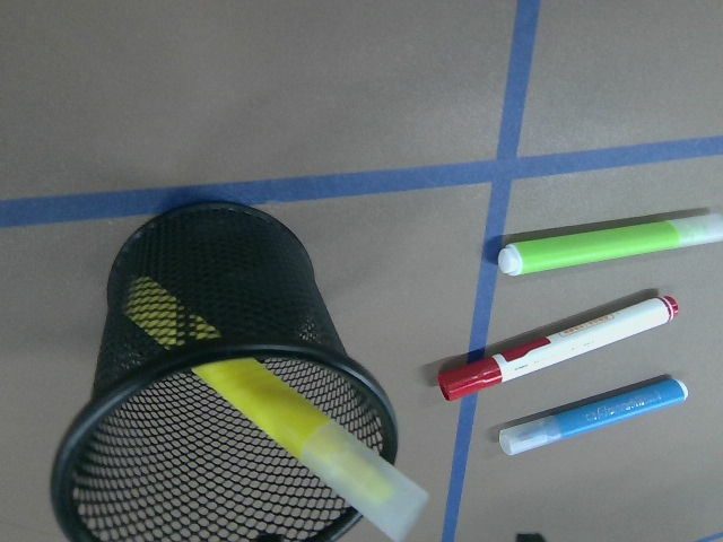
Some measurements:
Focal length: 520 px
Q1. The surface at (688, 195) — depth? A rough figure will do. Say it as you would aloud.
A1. Twenty-seven centimetres.

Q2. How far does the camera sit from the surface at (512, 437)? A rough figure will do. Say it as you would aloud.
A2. Thirty-two centimetres.

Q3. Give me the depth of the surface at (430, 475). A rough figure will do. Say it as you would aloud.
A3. Thirty-two centimetres.

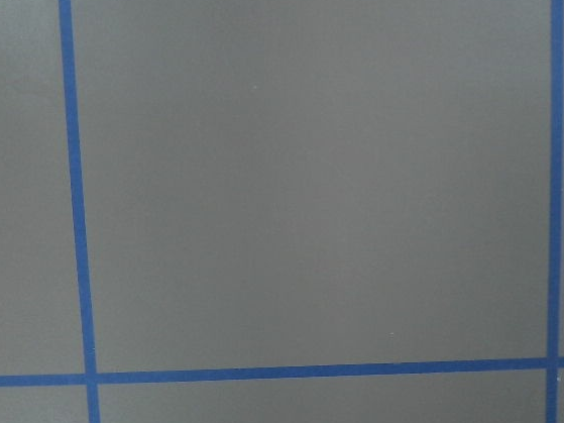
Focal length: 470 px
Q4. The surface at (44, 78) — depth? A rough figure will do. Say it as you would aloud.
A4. Thirty-nine centimetres.

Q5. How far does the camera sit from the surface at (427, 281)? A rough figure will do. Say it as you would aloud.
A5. Forty centimetres.

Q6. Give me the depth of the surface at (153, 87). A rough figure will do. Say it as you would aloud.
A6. Thirty-nine centimetres.

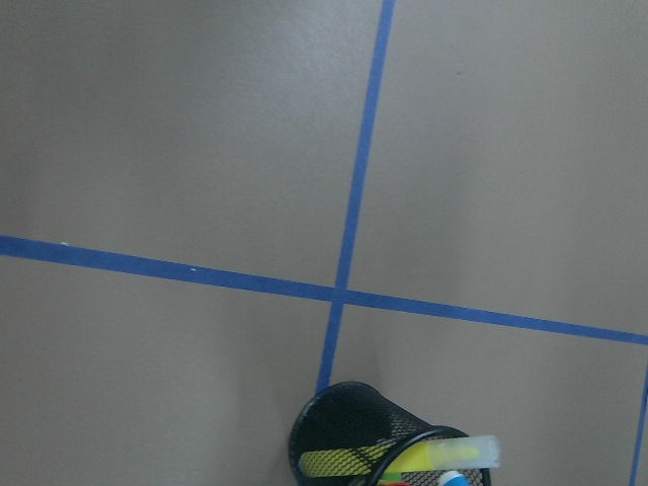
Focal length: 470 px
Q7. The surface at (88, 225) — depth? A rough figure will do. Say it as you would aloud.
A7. Twenty-six centimetres.

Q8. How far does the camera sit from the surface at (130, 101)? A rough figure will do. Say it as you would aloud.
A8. Twenty-seven centimetres.

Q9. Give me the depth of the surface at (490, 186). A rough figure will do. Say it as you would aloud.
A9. Thirty-nine centimetres.

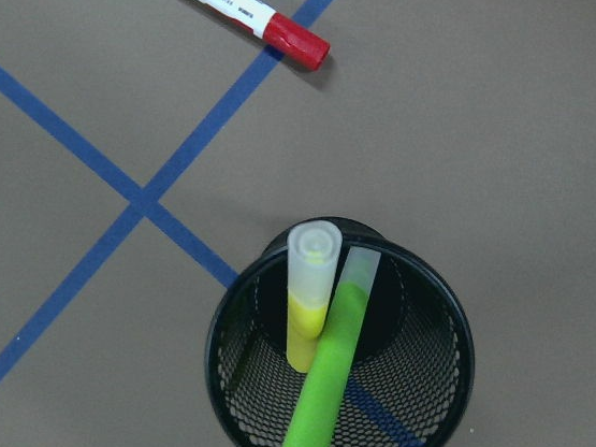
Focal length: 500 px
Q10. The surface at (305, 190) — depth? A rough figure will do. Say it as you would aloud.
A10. Twenty-five centimetres.

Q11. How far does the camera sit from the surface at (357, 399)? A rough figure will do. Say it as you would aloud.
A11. Twenty-three centimetres.

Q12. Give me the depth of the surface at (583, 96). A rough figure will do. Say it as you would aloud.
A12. Twenty-five centimetres.

